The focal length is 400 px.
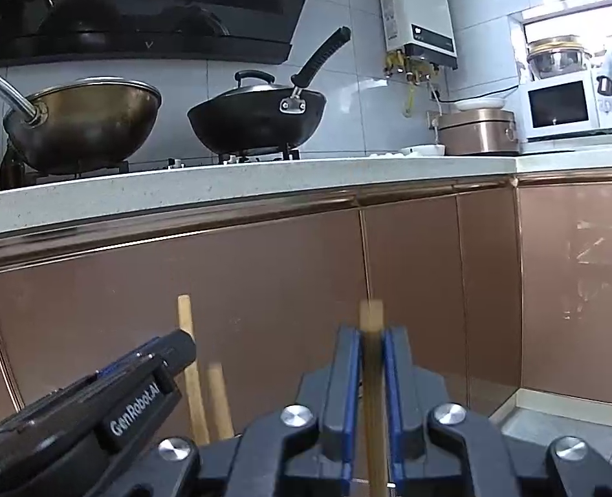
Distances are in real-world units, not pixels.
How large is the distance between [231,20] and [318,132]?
0.489 m

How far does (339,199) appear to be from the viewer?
62.3cm

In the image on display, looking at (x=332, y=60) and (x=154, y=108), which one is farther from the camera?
(x=332, y=60)

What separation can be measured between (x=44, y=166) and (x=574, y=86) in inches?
65.11

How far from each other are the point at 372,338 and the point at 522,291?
1086 mm

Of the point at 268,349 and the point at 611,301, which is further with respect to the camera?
the point at 611,301

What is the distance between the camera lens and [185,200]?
0.476 metres

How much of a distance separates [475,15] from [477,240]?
1.240 meters

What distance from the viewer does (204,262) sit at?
50.2 cm

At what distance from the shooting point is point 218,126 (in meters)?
0.801

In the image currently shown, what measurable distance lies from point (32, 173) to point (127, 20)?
0.472 m

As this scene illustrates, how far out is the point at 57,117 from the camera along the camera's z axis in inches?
20.48

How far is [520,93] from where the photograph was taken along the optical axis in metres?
1.378

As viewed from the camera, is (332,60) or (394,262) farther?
(332,60)

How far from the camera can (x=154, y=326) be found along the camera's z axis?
46.4 centimetres

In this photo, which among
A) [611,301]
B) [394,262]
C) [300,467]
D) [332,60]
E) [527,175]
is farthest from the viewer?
[332,60]

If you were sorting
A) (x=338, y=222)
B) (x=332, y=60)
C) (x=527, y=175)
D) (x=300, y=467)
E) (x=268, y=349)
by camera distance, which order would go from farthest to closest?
(x=332, y=60) > (x=527, y=175) > (x=338, y=222) > (x=268, y=349) > (x=300, y=467)

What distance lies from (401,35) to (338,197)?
1.085m

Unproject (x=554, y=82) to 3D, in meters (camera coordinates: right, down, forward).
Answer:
(0.952, -0.658, 1.234)

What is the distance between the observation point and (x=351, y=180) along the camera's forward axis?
62.6 cm

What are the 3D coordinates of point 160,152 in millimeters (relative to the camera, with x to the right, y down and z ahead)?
(-399, -249, 999)

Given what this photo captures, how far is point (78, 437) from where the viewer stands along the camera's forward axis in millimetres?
76

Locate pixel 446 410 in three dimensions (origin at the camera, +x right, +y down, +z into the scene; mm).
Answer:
(30, 36, 79)
